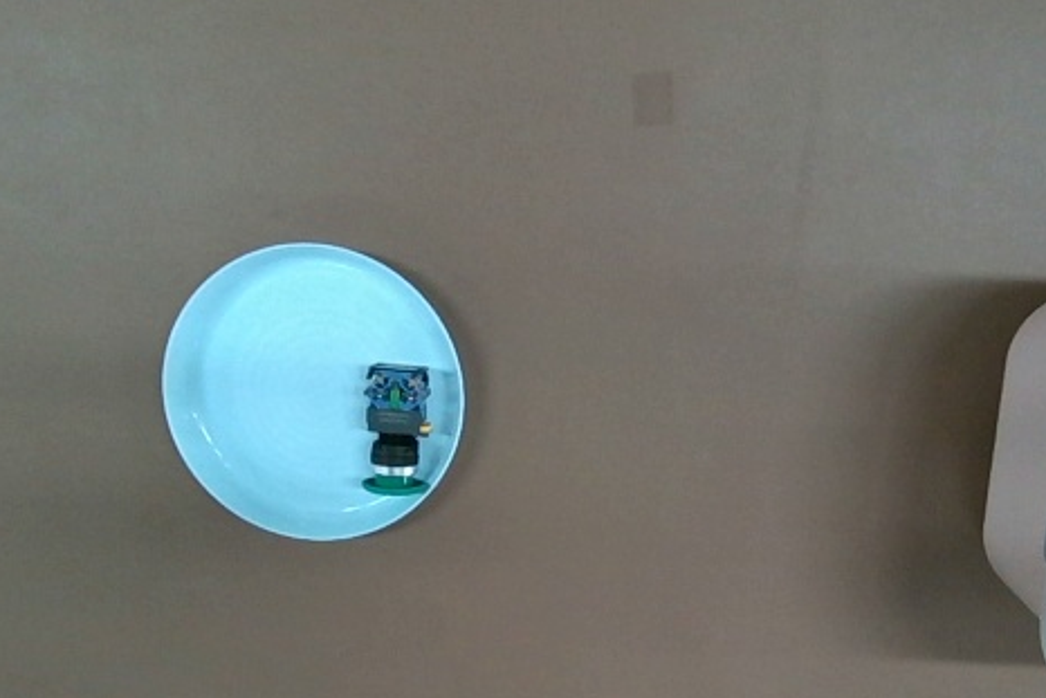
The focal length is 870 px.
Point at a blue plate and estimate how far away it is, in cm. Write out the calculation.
Pixel: (250, 425)
Edge pixels: (162, 391), (463, 391)
Apparent size = 463 - 162 = 301 px
Actual size ≈ 18.5 cm
Depth = focal length * actual size / apparent size = 870 * 18.5 / 301 = 53.5 cm
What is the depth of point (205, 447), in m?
0.550
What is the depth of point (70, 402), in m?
0.552
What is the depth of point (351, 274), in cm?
53.3
